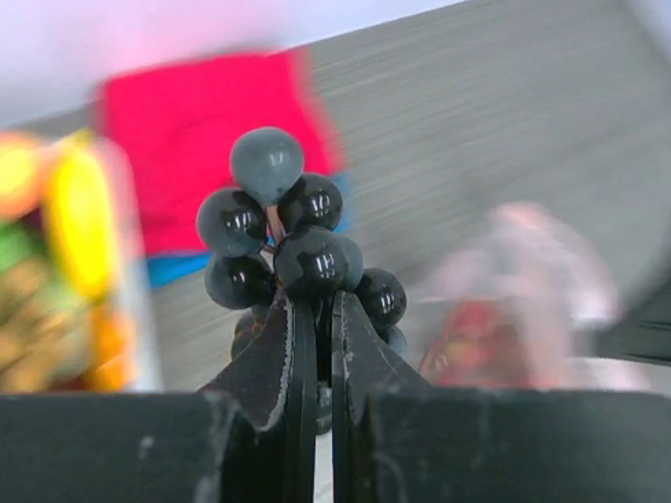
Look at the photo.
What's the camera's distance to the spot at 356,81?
66.5 cm
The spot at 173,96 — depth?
56.6 cm
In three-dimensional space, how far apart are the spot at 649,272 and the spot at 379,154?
36.4 cm
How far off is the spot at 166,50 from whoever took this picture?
56.4 cm
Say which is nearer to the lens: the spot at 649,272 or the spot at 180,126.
The spot at 180,126
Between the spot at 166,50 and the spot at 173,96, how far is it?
5.1 cm
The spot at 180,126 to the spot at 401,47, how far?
31.5 cm
